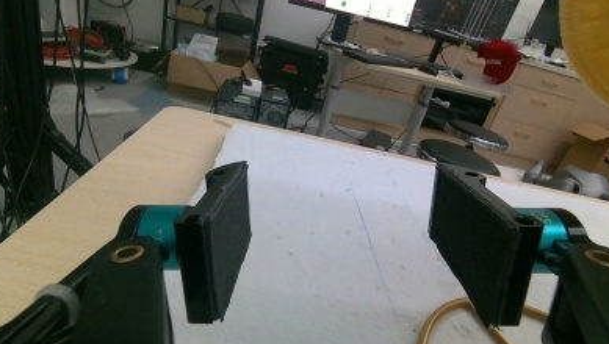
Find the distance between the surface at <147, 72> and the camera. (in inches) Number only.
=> 110.6
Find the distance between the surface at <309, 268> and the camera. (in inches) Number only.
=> 8.6
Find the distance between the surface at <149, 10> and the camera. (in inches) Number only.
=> 109.0
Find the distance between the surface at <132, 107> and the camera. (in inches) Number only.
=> 82.5
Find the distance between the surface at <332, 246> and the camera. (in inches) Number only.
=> 9.6
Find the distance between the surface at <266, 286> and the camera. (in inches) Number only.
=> 7.7
